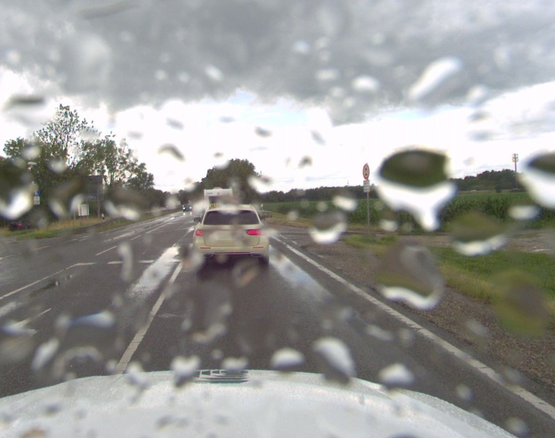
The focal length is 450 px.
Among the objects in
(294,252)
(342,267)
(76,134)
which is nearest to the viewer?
(342,267)

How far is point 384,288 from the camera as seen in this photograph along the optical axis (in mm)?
8618

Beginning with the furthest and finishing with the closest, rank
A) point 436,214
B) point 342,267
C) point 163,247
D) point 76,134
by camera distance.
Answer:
1. point 76,134
2. point 436,214
3. point 163,247
4. point 342,267

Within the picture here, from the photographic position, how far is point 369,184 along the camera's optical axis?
57.1 feet

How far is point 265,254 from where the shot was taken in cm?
1035

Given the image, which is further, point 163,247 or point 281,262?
point 163,247

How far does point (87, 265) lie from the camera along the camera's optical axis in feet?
37.3

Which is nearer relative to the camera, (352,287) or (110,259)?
(352,287)

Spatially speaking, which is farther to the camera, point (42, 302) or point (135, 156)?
point (135, 156)

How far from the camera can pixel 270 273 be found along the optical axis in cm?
982

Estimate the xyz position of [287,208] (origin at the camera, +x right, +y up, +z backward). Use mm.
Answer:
(871, 1534, -66951)

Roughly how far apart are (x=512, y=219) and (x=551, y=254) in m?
13.9

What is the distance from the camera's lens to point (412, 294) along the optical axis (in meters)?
8.24

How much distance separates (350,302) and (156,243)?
11679 millimetres

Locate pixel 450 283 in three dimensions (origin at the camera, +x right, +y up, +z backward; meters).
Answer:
(3.16, -1.19, -9.30)

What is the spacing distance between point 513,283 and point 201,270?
6.82 meters

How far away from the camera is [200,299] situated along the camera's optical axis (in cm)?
988

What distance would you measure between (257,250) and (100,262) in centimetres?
492

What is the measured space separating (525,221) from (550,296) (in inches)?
830

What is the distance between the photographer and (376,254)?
1385cm

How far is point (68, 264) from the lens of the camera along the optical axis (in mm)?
11970

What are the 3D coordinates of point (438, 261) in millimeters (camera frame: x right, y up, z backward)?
(3961, -1049, -12433)

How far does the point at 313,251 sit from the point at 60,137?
3657 cm
